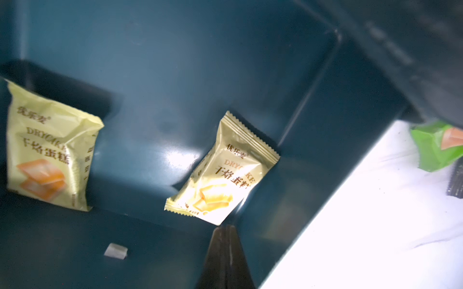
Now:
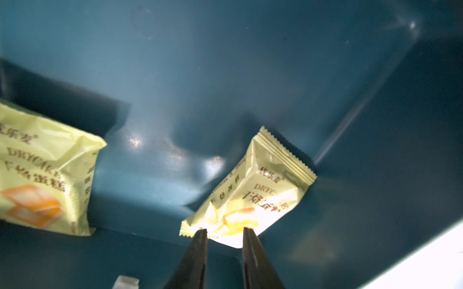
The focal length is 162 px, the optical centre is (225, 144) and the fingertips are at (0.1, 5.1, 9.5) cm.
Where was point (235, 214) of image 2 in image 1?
[211, 189]
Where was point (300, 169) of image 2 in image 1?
[264, 149]
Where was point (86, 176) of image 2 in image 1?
[86, 155]
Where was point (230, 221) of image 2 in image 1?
[207, 195]
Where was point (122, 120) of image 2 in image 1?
[117, 109]
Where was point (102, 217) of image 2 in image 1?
[98, 197]
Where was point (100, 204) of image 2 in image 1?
[97, 185]
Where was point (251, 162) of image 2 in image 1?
[219, 140]
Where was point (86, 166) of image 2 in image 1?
[86, 145]
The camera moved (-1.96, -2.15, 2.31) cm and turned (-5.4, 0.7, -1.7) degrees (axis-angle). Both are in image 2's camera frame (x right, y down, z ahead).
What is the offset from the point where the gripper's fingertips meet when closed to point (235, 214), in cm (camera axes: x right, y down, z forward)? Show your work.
Same point in image 1: (211, 189)
Lens distortion: small
With the camera's turn undone = (211, 189) rotated by (5.4, -0.7, 1.7) degrees = (208, 173)
Shift in y = 173 - 214 = -41 px
Pixels from centre = 173 - 144 = 29 px
Depth = (focal length * move down - pixels from centre * move ahead) / shift = (162 * (-2.15) - 29 * 2.31) / (-41) = (-348.3 - 66.99) / (-41) = -415.29 / (-41) = 10.1 cm
Right of the camera: about 0.6 cm
Down from the camera: about 4.1 cm
Offset = (right, down, depth) - fingertips = (0.6, 4.1, 10.1) - (0.1, 5.1, 9.5) = (0.5, -1.0, 0.6) cm
Between the fingers? maybe
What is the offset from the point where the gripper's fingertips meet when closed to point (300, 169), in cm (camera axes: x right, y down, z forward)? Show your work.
Same point in image 1: (264, 149)
Lens distortion: small
With the camera's turn undone = (264, 149) rotated by (5.4, -0.7, 1.7) degrees = (262, 135)
Shift in x = 262 - 300 = -38 px
Pixels from centre = 262 - 225 = 37 px
Depth = (focal length * move right - pixels from centre * move ahead) / shift = (162 * (-1.96) - 37 * 2.31) / (-38) = (-317.52 - 85.47) / (-38) = -402.99 / (-38) = 10.6 cm
Right of the camera = (x - centre x) * depth / focal length = (300 - 225) * 10.6 / 162 = 4.9 cm
Down from the camera = (y - centre y) * depth / focal length = (169 - 144) * 10.6 / 162 = 1.6 cm
Offset = (right, down, depth) - fingertips = (4.9, 1.6, 10.6) - (0.1, 5.1, 9.5) = (4.8, -3.5, 1.1) cm
Between the fingers? no
